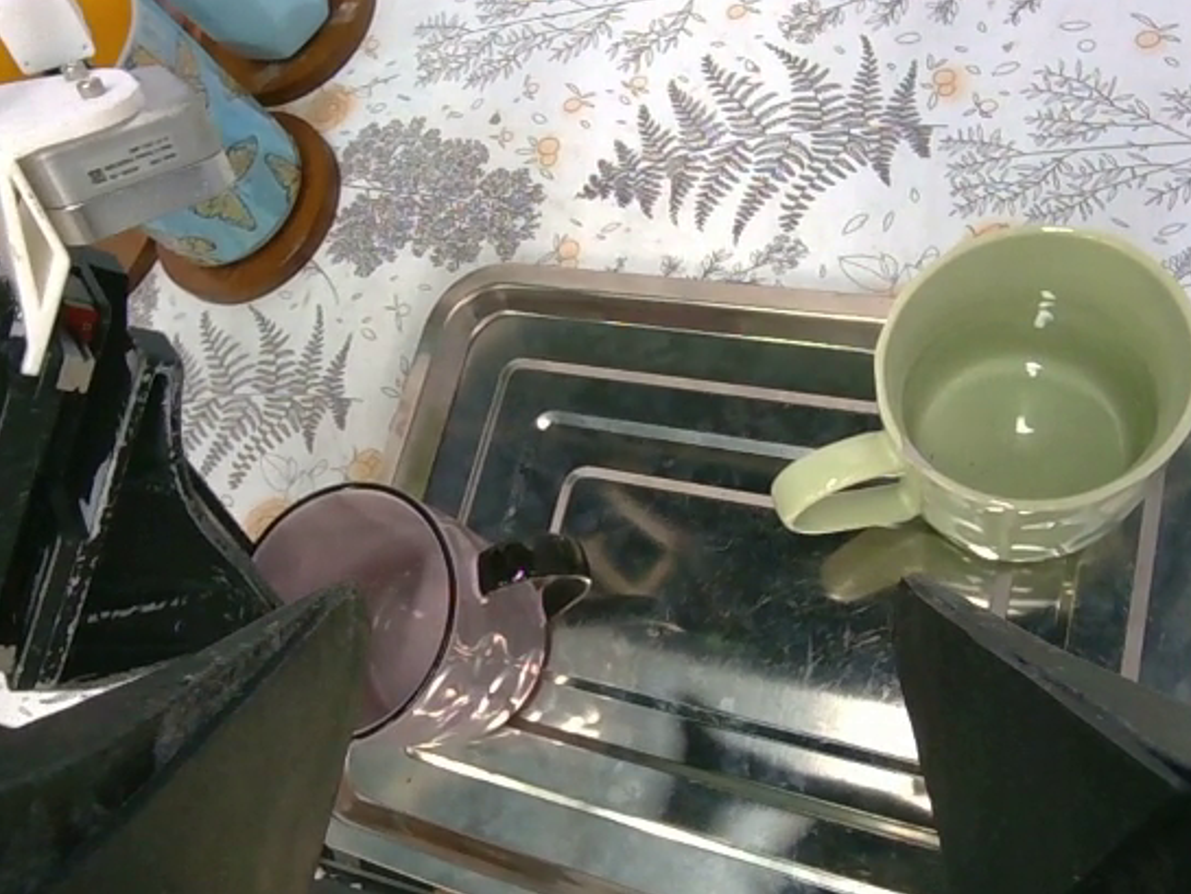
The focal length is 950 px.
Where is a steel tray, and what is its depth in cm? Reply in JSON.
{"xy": [685, 818], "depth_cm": 34.7}
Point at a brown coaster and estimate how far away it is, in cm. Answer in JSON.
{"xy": [234, 283], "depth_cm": 48.0}
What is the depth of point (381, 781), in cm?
38.8
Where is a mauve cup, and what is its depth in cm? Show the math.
Location: (466, 597)
Edge pixels: (374, 738), (436, 514)
Size in pixels = sqrt((436 - 374)**2 + (738 - 514)**2) = 232 px
Physical size ~ 7.4 cm
Distance = focal length * physical size / size in pixels = 950 * 7.4 / 232 = 30.3 cm
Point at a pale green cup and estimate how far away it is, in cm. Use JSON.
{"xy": [1039, 348], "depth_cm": 33.7}
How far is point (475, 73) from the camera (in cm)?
48.3
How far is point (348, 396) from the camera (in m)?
0.450
